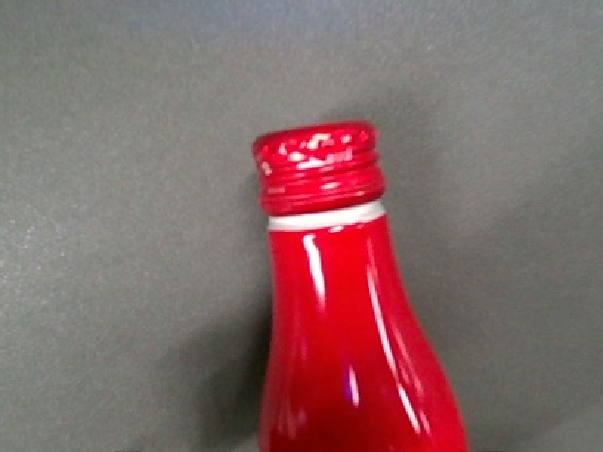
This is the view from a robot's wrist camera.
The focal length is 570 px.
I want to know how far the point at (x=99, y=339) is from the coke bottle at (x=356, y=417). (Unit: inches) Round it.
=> 3 in.
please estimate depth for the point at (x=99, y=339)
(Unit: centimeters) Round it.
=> 16 cm.
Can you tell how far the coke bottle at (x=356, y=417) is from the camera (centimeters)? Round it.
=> 12 cm.
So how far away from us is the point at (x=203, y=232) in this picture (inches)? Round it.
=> 6 in.
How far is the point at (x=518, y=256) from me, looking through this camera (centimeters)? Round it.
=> 16 cm.
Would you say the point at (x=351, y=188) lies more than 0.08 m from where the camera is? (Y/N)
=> Y.
